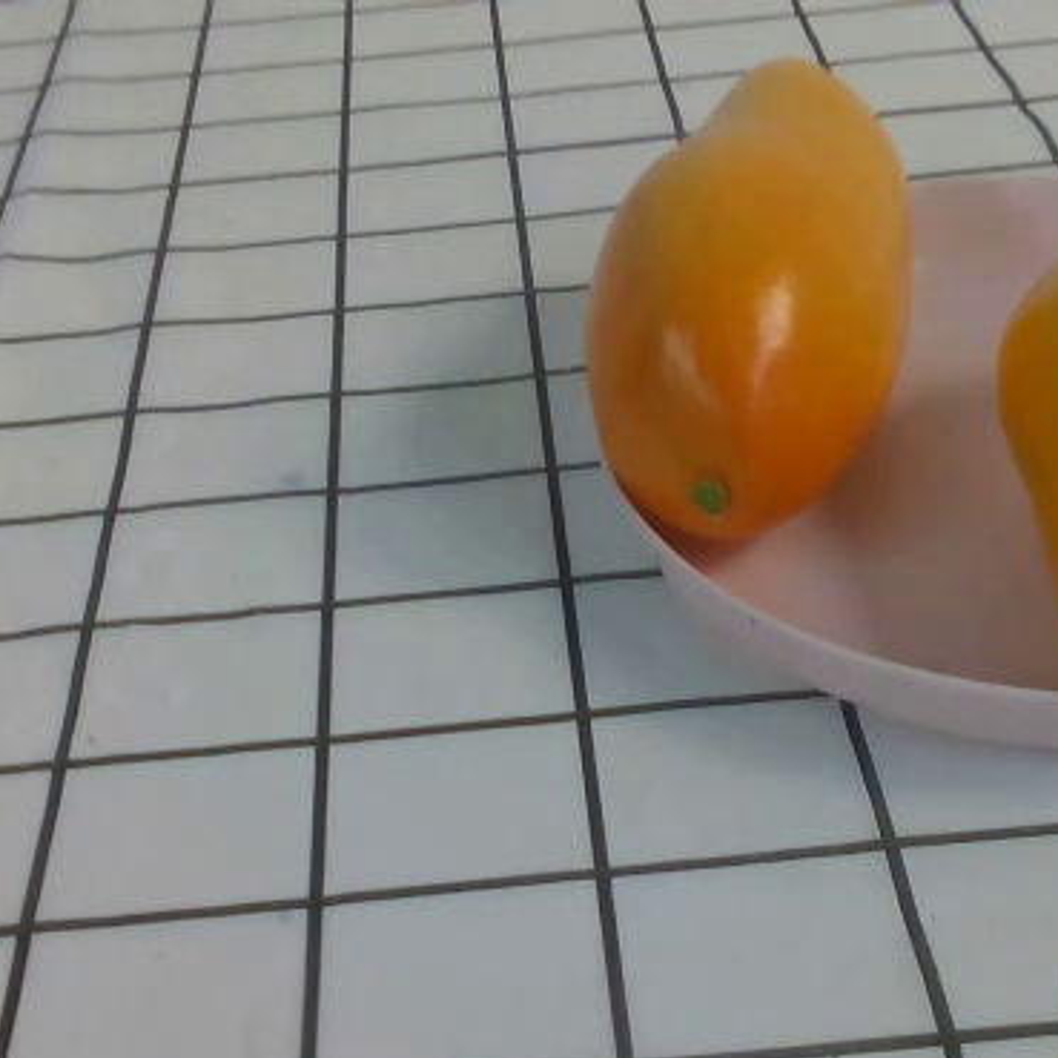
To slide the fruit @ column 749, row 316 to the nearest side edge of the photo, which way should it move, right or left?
right
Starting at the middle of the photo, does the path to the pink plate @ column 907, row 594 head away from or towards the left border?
away from
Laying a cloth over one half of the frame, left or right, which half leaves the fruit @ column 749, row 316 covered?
right
